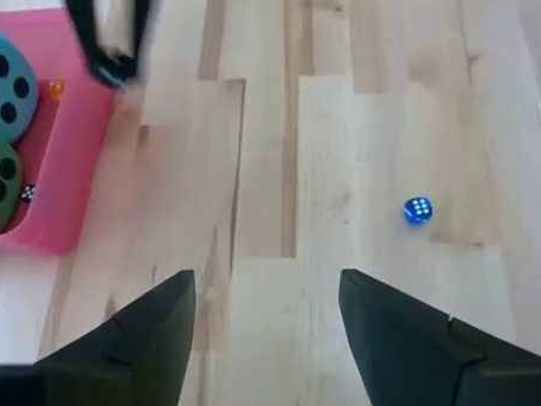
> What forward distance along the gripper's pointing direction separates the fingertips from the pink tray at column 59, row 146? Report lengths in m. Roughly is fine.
0.16 m
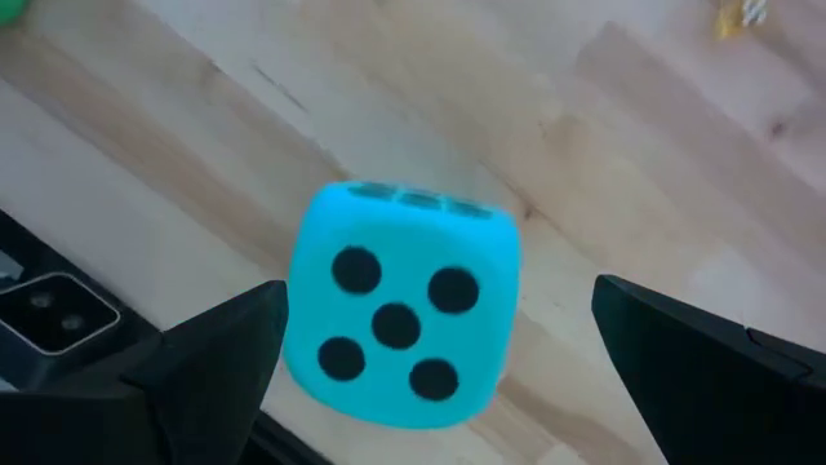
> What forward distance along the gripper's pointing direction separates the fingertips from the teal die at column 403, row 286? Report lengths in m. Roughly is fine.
0.03 m
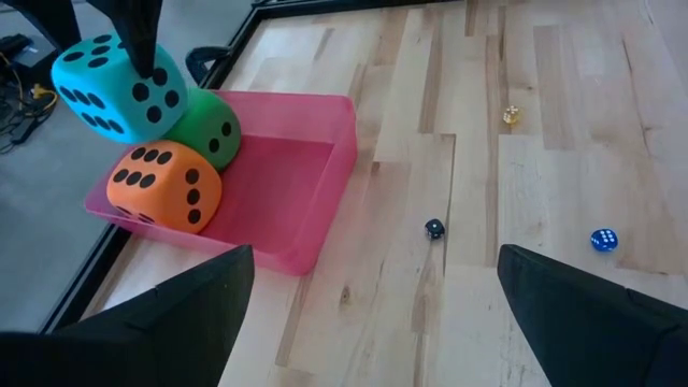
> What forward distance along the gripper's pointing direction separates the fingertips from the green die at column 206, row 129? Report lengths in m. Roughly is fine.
0.30 m
